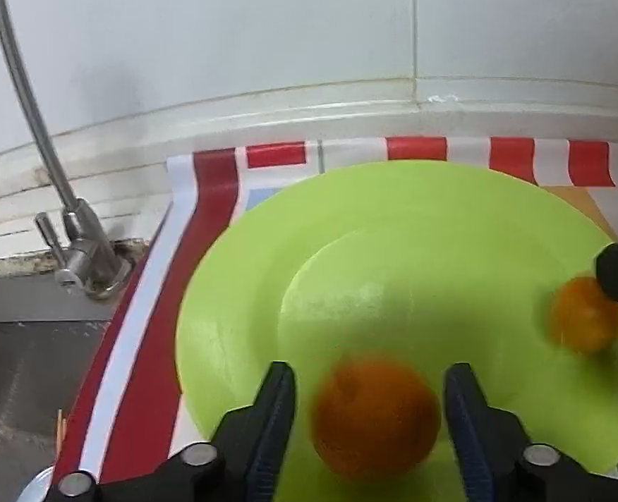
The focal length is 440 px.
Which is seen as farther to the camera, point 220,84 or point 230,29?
point 220,84

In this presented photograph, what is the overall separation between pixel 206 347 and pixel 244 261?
0.055 m

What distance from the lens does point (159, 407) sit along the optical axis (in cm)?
18.0

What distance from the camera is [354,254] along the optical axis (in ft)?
0.743

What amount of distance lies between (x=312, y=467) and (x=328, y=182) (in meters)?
0.169

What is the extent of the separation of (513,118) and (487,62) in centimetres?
4.4

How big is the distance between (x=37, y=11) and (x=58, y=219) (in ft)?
0.554

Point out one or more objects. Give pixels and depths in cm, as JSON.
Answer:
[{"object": "green plate", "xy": [424, 237], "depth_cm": 23.0}]

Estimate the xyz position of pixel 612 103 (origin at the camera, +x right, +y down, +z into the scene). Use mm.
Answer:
(229, -118, 260)

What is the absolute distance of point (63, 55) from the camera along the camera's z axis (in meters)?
0.264

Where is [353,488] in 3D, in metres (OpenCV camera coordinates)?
(0.012, 0.078, 0.127)

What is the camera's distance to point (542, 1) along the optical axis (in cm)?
22.4

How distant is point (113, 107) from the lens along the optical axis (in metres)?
0.294

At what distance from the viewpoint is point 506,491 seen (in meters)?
0.064

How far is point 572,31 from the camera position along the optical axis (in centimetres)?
23.3

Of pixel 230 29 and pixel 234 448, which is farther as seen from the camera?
pixel 230 29

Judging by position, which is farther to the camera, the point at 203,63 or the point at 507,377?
the point at 203,63

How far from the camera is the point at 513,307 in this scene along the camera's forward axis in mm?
186
